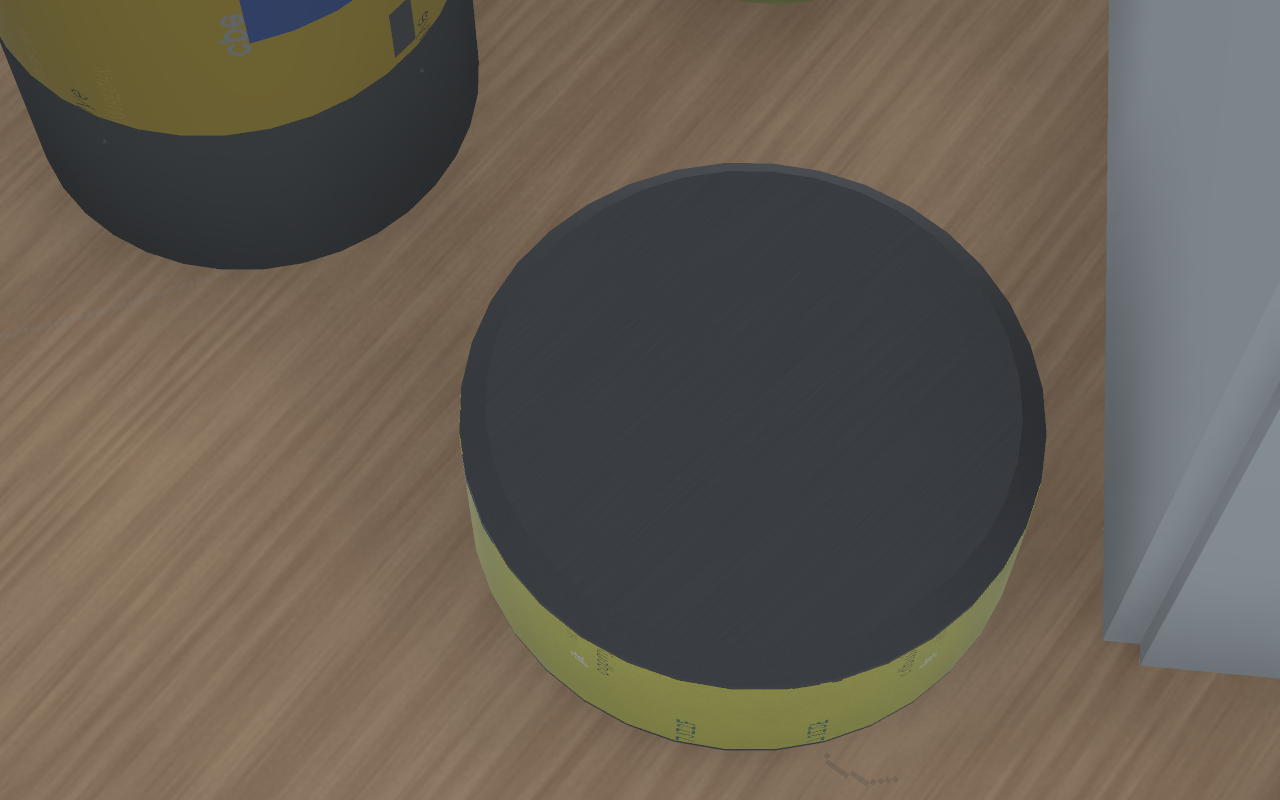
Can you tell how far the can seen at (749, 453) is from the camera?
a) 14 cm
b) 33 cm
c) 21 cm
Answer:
b)
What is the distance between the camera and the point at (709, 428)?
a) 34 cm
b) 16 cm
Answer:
a)
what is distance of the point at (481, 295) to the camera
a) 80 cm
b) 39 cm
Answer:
b)
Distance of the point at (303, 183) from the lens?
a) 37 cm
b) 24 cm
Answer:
a)
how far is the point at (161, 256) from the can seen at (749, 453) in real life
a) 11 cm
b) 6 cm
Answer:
a)
